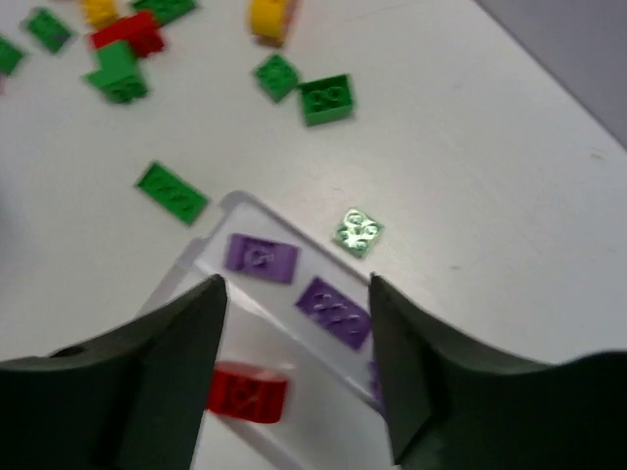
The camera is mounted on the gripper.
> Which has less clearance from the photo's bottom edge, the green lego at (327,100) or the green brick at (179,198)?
the green brick
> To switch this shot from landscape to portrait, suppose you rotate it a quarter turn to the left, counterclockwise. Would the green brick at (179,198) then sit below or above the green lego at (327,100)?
below
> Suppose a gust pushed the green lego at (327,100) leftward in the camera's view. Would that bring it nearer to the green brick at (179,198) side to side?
yes
